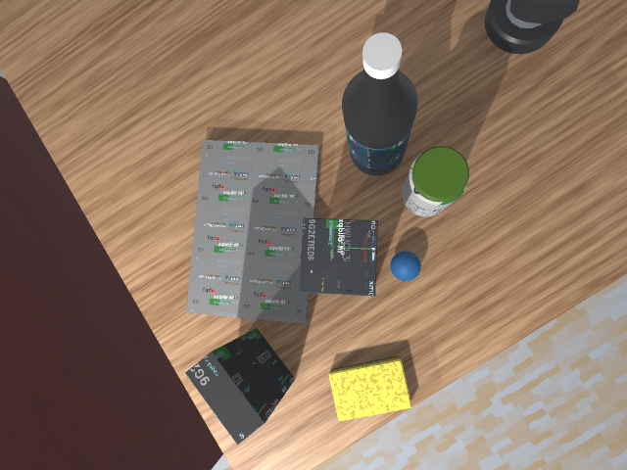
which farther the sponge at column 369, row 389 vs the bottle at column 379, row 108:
the sponge
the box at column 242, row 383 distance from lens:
48.9 cm
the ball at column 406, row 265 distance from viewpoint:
61.1 cm
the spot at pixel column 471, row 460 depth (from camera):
132.9 cm
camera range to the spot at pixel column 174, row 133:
70.4 cm
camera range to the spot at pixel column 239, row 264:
66.0 cm
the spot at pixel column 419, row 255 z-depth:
64.9 cm
